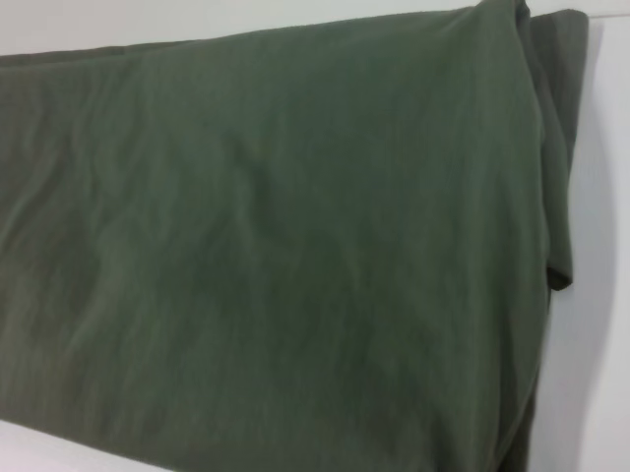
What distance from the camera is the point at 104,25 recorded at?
420 mm

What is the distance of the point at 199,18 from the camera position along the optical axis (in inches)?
15.64

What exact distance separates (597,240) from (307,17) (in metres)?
0.215

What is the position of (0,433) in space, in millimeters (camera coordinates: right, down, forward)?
(-180, 110, 338)

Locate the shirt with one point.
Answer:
(277, 247)

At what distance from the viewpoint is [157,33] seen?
39.9 cm

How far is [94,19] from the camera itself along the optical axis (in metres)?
0.428

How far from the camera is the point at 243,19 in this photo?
38.5 centimetres

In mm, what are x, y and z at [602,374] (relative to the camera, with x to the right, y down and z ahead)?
(117, 57, 251)

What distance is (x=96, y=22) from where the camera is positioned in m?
0.425

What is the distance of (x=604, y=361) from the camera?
252 millimetres

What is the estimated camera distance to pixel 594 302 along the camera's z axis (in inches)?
10.32
